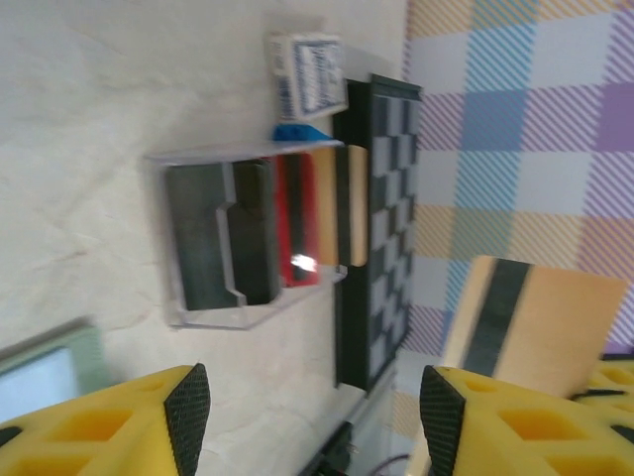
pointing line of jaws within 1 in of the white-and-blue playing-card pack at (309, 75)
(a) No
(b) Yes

a

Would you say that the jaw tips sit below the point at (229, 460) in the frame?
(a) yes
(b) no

b

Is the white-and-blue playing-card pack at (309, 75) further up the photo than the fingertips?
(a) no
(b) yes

b

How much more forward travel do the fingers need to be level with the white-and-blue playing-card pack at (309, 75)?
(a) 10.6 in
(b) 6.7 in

a

